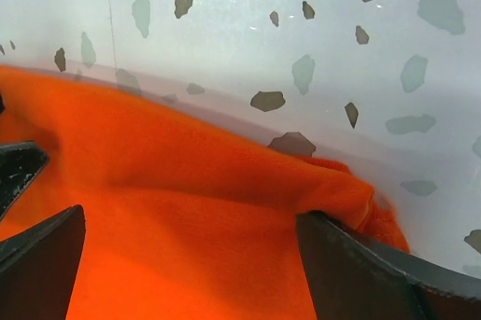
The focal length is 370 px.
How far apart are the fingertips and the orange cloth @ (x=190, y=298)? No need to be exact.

roughly 6 centimetres

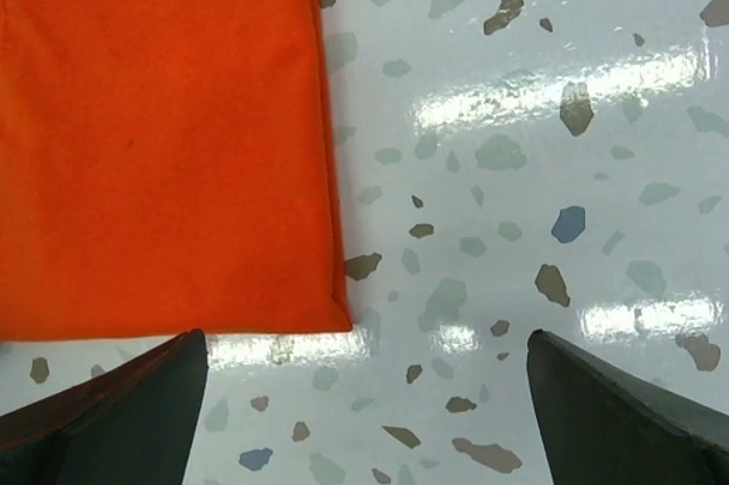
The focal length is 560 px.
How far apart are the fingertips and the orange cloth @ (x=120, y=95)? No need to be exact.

roughly 18 centimetres

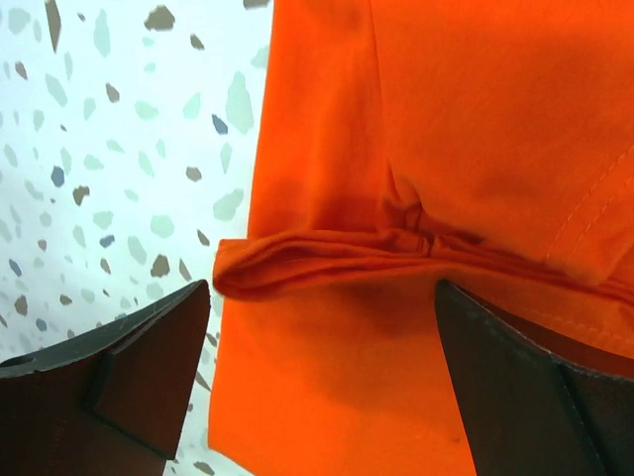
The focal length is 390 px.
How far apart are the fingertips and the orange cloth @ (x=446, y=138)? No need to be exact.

roughly 7 centimetres

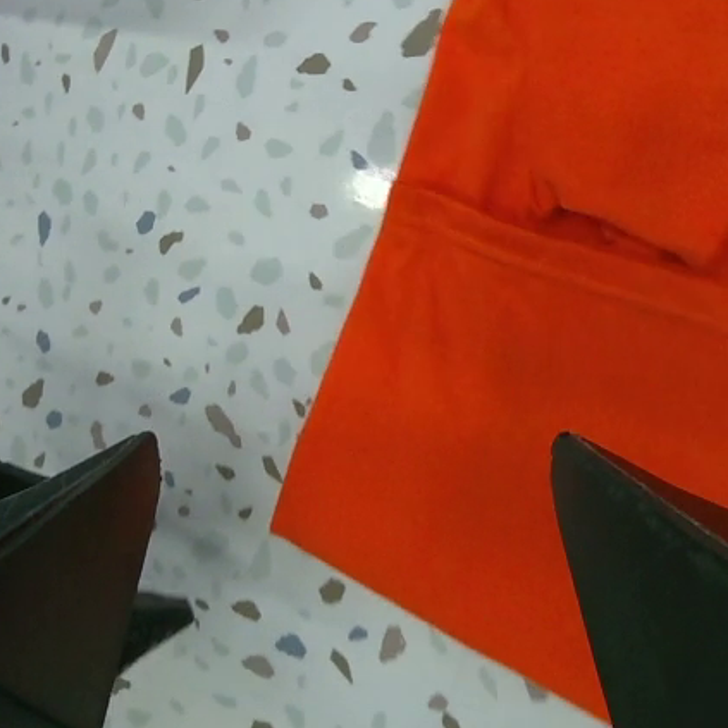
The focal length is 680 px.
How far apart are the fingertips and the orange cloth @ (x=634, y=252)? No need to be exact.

roughly 17 centimetres

